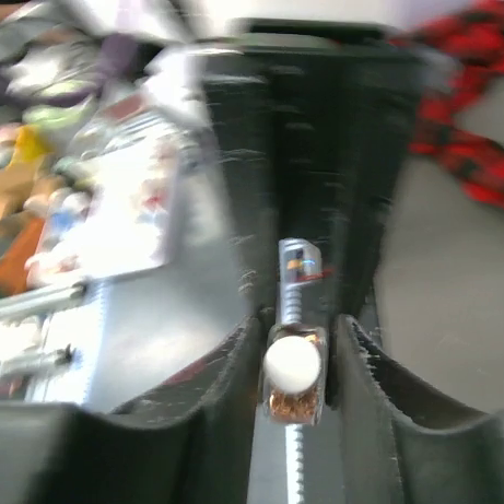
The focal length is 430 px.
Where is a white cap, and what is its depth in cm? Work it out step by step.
Pixel: (292, 360)
Opposite edges: (272, 384), (313, 343)
Apparent size = sqrt((313 - 272)**2 + (384 - 343)**2) = 58 px
Physical size ~ 1.8 cm
Depth = focal length * physical size / apparent size = 430 * 1.8 / 58 = 13.3 cm
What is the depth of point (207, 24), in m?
0.24
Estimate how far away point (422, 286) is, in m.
0.53
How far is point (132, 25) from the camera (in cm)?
34.4
